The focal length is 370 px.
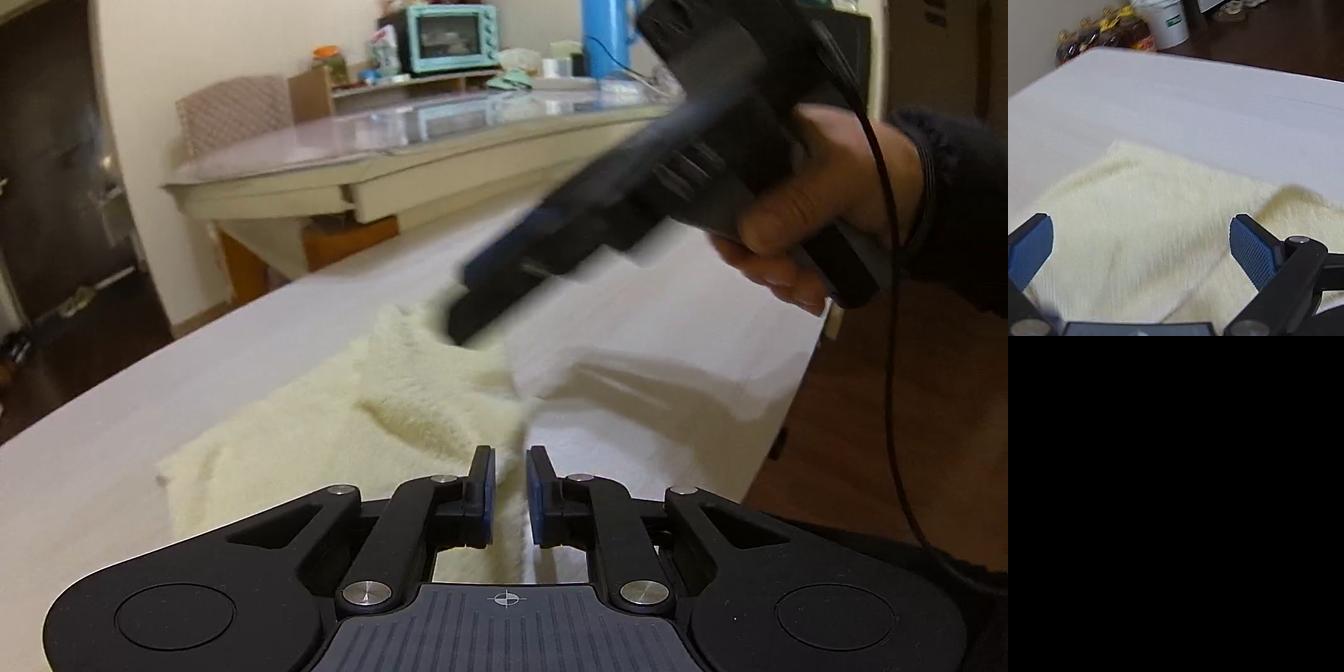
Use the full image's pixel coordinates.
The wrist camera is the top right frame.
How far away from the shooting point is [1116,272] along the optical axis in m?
0.23

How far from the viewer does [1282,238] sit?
0.23 metres

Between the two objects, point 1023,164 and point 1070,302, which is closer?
point 1070,302

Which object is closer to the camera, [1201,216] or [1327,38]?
[1201,216]

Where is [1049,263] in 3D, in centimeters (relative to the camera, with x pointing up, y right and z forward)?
(-7.1, -9.0, 25.4)

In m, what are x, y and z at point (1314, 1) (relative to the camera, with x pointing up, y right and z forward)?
(1.068, 0.935, 2.166)

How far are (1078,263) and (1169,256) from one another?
7.3 cm

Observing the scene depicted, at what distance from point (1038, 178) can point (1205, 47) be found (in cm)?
179.8

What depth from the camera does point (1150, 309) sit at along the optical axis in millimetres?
190

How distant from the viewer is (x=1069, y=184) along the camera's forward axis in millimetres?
320

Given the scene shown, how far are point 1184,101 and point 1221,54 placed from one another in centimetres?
160.5

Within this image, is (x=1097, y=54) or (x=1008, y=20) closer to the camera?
(x=1097, y=54)

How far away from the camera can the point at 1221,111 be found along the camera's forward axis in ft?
1.15

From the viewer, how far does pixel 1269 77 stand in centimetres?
37.9

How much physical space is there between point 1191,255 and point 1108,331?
16.0 cm

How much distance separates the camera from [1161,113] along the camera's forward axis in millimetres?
374

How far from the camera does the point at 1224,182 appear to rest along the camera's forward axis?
0.911ft
